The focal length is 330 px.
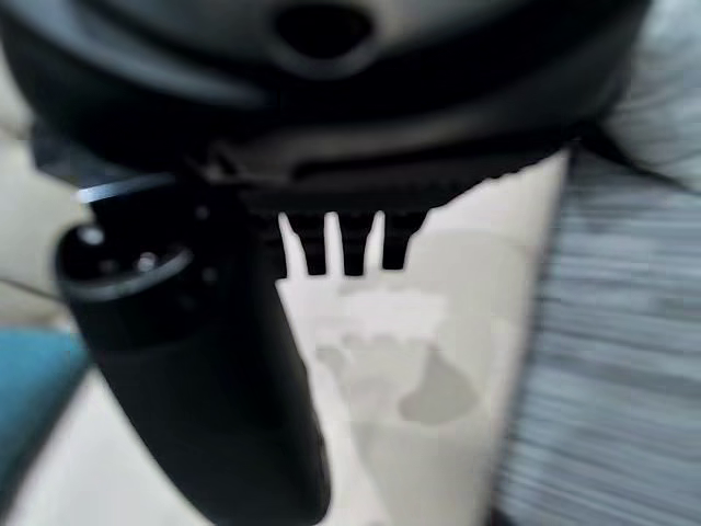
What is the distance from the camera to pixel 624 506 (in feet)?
0.61

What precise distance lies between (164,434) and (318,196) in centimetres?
6.3

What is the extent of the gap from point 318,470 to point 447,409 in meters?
0.14

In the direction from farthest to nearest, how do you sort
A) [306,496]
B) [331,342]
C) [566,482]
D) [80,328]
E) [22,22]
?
[331,342] > [566,482] > [306,496] > [80,328] > [22,22]

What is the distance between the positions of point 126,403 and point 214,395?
0.02m

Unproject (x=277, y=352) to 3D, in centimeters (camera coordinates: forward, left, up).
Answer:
(7.9, 1.7, -1.9)

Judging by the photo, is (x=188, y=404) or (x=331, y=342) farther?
(x=331, y=342)

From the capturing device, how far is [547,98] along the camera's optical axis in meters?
0.05

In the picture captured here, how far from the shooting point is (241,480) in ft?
0.28

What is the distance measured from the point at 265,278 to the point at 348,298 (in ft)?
0.69

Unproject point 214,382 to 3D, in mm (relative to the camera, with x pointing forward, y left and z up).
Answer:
(69, 28, -23)

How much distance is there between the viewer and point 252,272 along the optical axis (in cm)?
7.3

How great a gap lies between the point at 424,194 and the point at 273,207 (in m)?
0.04

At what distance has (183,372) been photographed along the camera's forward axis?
66 millimetres

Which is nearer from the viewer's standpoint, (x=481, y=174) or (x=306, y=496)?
(x=481, y=174)

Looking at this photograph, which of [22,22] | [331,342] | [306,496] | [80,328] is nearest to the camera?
[22,22]

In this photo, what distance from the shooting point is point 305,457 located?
0.304ft

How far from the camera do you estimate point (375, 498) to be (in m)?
0.22

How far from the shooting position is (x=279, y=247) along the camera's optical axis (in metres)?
0.13

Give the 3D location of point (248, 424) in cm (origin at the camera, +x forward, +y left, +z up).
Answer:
(7.7, 2.4, -3.5)

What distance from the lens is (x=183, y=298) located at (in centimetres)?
6.1

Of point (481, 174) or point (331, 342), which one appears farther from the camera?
point (331, 342)

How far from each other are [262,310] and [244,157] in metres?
0.04
